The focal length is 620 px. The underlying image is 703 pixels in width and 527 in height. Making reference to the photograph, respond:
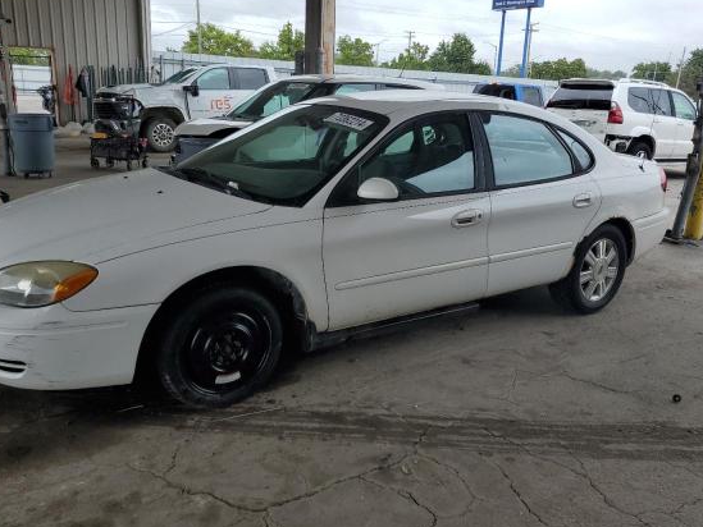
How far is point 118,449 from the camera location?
9.25 feet

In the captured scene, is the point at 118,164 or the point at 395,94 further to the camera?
the point at 118,164

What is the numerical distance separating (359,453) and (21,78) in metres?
22.5

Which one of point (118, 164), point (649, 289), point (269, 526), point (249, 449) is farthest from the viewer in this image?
point (118, 164)

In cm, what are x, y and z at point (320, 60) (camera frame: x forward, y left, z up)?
(1033, 52, 344)

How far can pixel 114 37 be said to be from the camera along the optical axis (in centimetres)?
1811

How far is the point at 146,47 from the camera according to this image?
18.7m

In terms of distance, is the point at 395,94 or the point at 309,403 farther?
the point at 395,94

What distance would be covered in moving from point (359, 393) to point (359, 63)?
7848 centimetres

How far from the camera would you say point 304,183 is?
335cm

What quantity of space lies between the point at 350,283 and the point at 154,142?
36.6 ft

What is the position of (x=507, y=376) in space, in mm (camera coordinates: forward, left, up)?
(3755, -941, -682)

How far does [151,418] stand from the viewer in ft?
10.1

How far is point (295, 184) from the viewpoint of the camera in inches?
132

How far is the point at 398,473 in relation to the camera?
2.76m

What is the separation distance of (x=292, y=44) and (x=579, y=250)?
68660mm

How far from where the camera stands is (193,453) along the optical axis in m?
2.82

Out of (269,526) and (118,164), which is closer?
(269,526)

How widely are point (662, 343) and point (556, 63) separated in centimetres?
8196

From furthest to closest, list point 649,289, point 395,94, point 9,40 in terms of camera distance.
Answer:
1. point 9,40
2. point 649,289
3. point 395,94

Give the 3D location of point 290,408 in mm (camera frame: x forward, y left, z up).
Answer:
(3249, 324, -764)

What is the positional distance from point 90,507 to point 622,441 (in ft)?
8.16

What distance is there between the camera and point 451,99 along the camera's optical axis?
13.0 feet
